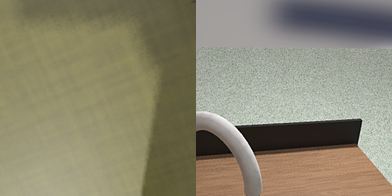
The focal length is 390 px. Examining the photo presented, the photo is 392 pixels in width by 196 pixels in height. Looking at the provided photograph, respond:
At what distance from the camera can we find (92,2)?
0.10 meters

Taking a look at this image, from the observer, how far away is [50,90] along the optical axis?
10.2 cm

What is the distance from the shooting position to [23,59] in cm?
10.1

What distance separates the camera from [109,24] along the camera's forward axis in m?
0.10

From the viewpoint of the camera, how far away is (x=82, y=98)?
10.2cm

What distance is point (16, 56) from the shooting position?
101 millimetres

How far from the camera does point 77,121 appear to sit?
10.4cm
